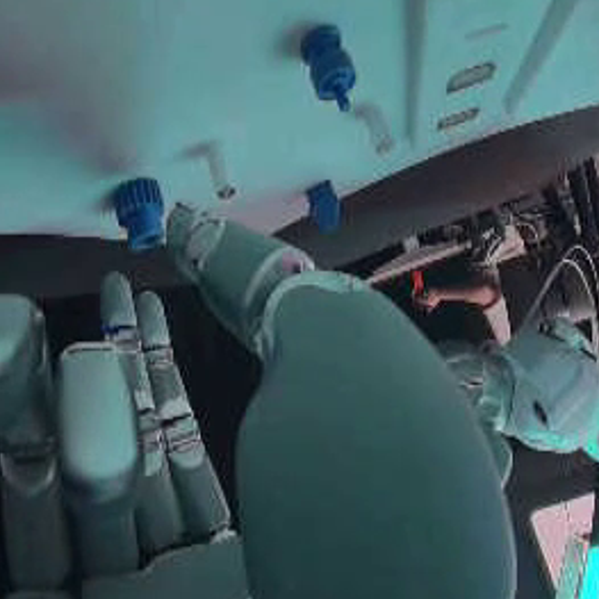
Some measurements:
The z-distance from the camera to point (458, 142) is 212 millimeters.
From where the picture was taken, the blue peg at (137, 215) is about 116 millimeters away.
Measured in 3D, the distance from point (121, 244) to the blue peg at (137, 215) is 82 millimeters.
Out of point (121, 244) and point (413, 251), the one further from the camera is point (413, 251).
Of the two, point (481, 96) and point (244, 78), the one nearest the camera is point (244, 78).
The distance from the camera to point (23, 124) is 60 millimeters.
